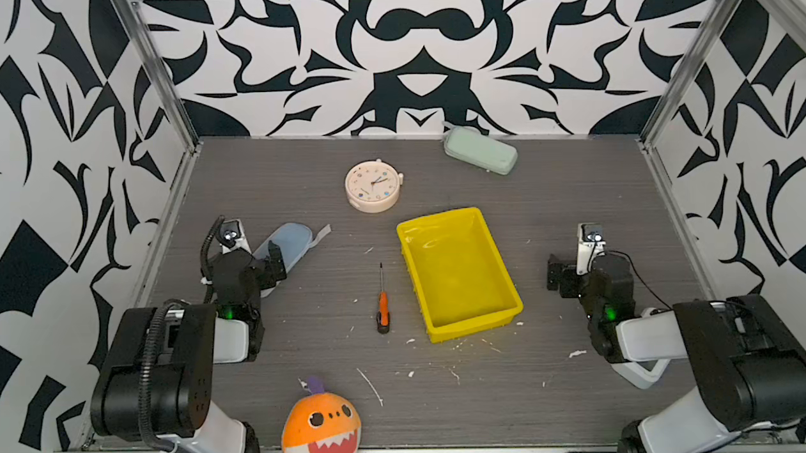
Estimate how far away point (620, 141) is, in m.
1.250
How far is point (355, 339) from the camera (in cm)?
90.6
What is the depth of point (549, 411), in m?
0.822
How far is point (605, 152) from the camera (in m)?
1.227
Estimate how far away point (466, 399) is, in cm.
83.6
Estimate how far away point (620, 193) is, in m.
1.132
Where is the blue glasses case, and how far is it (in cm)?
(294, 239), 101.8 cm
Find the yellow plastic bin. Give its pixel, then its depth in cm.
(463, 284), 98.7 cm
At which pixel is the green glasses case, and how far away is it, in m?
(466, 145), 1.193 m
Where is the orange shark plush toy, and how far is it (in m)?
(319, 438), 0.713 m
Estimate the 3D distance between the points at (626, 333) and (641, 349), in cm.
3.2
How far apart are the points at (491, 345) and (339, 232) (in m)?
0.389
